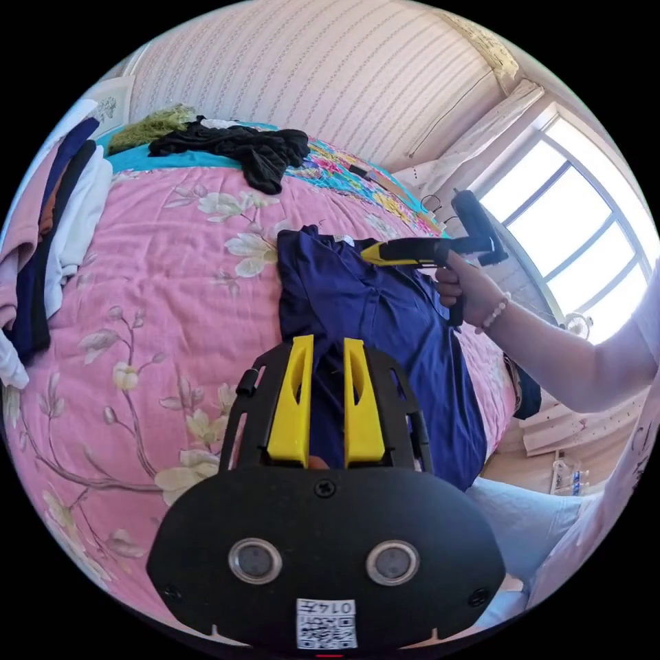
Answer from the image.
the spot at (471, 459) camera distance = 28.2 centimetres
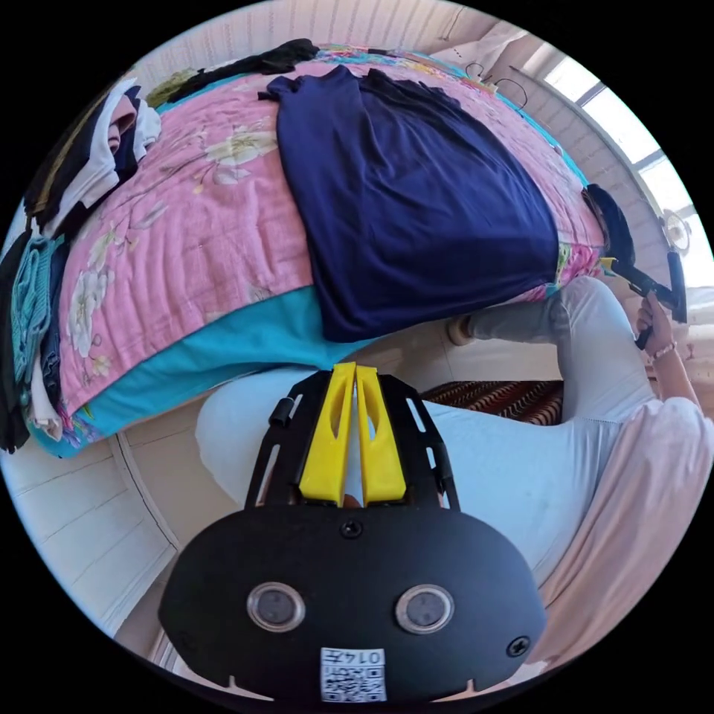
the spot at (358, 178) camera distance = 16.9 centimetres
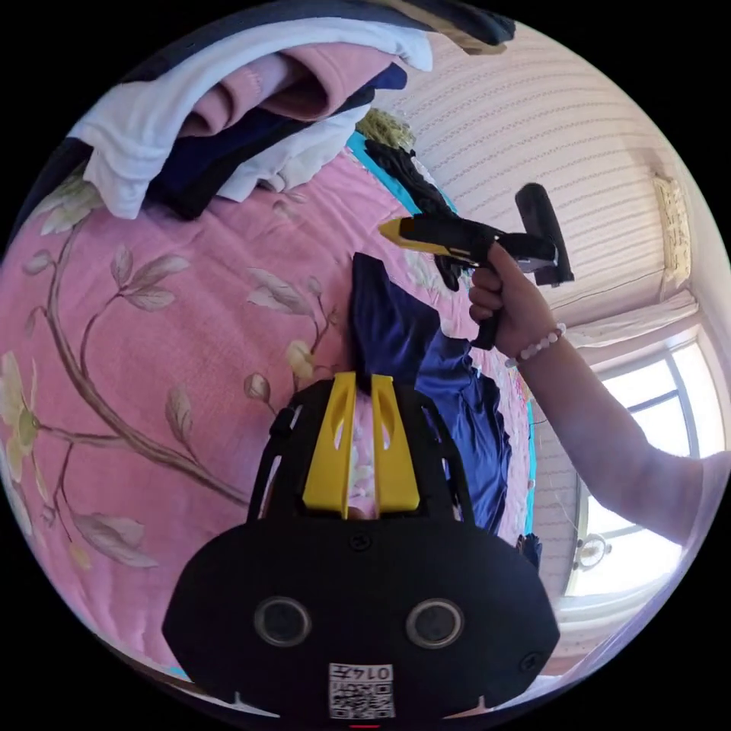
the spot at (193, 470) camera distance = 9.0 centimetres
